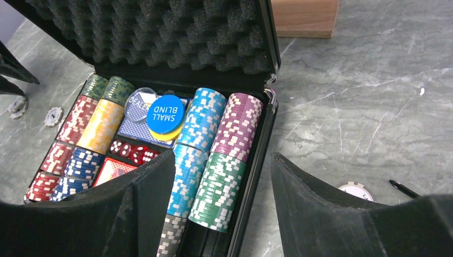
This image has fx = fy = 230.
(1) Measured only along the gripper's pointing direction, how far away from the fingertips is the blue disc located at (167,112) in cm? Tell me briefly.
Solution: 11 centimetres forward.
(2) I need the approach-axis distance from the fingertips to the yellow disc located at (169,136). Report lengths in cm. Tell me briefly.
Solution: Approximately 8 centimetres.
(3) Does the round white poker chip located at (354,188) lie closer than 22 centimetres to the tips of the claw? True or false?
Solution: true
(4) Need to know: does aligning with the blue disc located at (167,112) require a leftward move of the jaws? True or false?
Solution: true
(5) What lateral correction lines the TCP up with the yellow disc located at (169,136) in cm? Tell me briefly.
Solution: Around 7 centimetres to the left.
